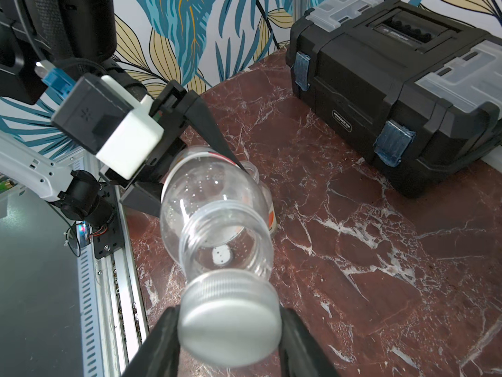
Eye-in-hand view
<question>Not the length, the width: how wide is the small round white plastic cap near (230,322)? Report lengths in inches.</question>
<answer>Maybe 1.5 in.</answer>
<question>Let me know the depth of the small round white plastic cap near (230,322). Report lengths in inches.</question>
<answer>I'd say 3.4 in.</answer>
